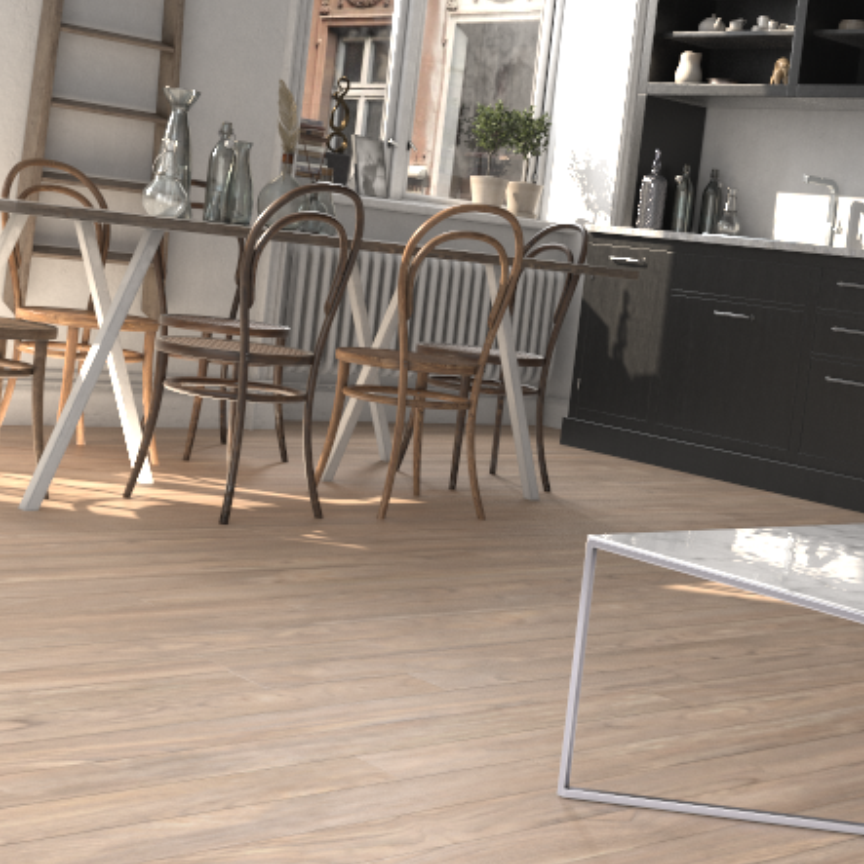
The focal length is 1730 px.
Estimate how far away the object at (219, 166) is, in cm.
518.6
